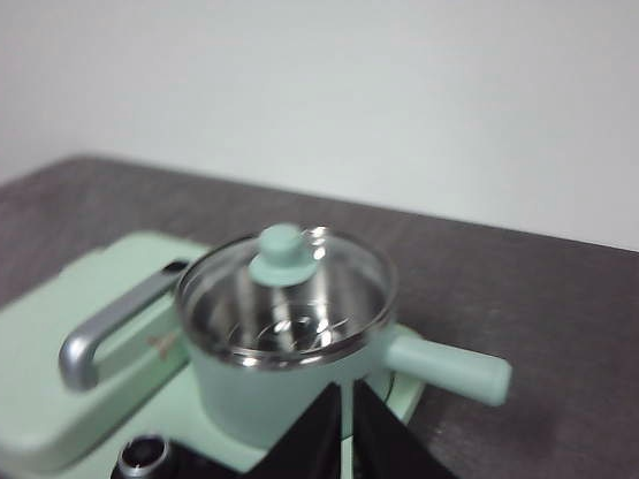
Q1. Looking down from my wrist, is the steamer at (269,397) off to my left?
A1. Yes

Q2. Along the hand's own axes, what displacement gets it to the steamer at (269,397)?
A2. 48 millimeters to the left, 123 millimeters down and 179 millimeters forward

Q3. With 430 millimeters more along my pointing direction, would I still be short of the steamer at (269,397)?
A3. No

